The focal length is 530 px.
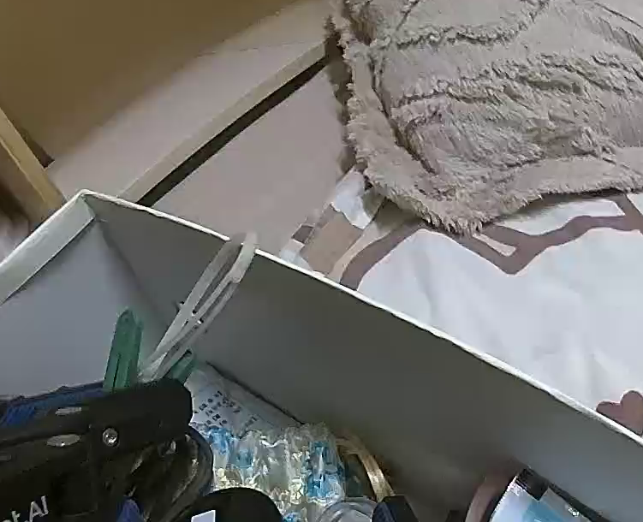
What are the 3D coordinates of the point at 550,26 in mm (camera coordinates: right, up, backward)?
(151, 160, -302)

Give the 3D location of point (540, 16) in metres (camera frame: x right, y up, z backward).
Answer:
(0.147, 0.168, -0.306)

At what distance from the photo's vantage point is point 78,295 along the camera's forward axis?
217 mm

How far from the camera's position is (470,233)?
0.304m

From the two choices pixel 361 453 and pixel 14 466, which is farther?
pixel 361 453

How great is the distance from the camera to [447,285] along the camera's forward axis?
269mm

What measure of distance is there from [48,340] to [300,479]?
12.5 centimetres

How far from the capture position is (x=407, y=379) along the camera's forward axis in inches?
5.61

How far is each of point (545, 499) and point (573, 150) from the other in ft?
0.801

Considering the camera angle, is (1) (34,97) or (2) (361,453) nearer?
(2) (361,453)

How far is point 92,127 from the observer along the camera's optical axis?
643mm

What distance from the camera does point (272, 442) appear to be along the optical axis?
0.654ft

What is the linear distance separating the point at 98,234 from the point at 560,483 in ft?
0.655

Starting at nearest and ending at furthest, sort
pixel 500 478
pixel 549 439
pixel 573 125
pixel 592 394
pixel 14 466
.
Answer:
pixel 14 466 → pixel 549 439 → pixel 500 478 → pixel 592 394 → pixel 573 125

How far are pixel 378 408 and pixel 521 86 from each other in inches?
9.17

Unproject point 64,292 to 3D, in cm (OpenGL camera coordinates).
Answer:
(-11.1, -1.0, -21.1)

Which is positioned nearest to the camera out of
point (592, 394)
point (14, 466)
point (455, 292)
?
point (14, 466)

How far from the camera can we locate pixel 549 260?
0.917 ft

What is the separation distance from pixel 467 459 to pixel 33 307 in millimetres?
179

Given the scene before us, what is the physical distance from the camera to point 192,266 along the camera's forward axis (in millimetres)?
192

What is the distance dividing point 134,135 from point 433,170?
0.365 m

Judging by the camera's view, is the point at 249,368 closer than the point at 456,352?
No

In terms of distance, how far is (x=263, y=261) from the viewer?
15.5 centimetres
